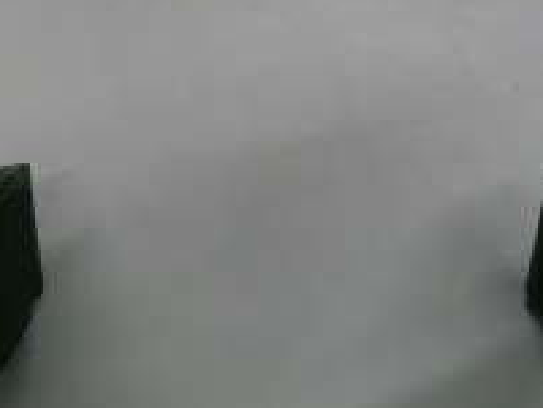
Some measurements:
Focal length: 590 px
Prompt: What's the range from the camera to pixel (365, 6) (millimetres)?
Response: Depth: 194 mm.

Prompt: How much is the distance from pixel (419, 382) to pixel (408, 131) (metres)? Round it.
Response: It comes to 0.07 m.

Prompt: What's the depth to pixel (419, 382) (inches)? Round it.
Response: 6 in or so.

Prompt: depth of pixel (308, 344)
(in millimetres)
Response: About 141 mm from the camera.

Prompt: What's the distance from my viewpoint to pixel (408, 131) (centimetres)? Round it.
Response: Depth: 17 cm.

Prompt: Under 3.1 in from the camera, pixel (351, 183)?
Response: nope

